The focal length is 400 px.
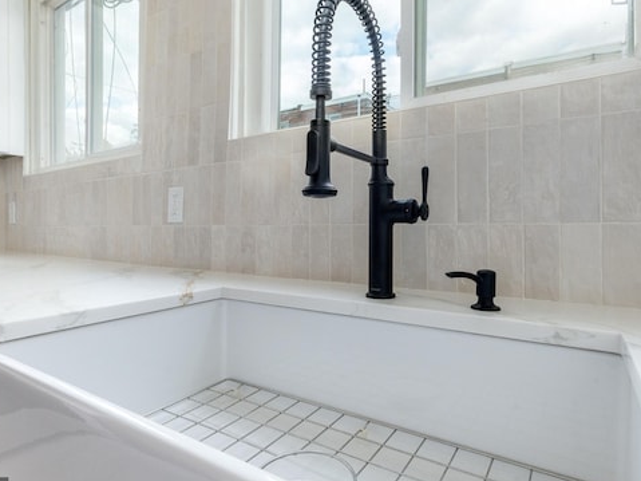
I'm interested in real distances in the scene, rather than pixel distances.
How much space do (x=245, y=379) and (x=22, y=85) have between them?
83.8 inches

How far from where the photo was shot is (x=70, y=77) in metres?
2.05

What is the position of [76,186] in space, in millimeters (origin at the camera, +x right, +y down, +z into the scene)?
(-1050, -235, 1775)

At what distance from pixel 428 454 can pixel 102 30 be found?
2.13m

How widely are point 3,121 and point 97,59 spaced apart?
0.59 meters

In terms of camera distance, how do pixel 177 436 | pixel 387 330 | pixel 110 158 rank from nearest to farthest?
pixel 177 436
pixel 387 330
pixel 110 158

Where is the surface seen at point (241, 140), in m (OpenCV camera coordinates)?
(-0.23, -0.30, 1.19)

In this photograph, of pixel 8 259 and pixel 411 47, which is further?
pixel 8 259

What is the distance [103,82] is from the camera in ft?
6.05

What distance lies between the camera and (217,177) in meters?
1.26

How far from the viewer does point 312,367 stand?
2.54 feet

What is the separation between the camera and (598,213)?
677 millimetres

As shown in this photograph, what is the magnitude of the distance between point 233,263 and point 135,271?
32 centimetres

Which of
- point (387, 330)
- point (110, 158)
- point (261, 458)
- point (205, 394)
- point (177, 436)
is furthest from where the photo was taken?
point (110, 158)

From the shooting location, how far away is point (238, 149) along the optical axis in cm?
120

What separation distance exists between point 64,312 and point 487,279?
2.29 feet

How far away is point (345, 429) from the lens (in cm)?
67

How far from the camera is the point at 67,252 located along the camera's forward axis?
183 centimetres

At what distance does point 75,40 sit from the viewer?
6.64ft

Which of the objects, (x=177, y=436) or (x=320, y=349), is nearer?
(x=177, y=436)

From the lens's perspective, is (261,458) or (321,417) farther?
(321,417)

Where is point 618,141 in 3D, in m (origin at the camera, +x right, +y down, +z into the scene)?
(0.53, -0.17, 0.66)

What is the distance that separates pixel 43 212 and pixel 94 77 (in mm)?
694
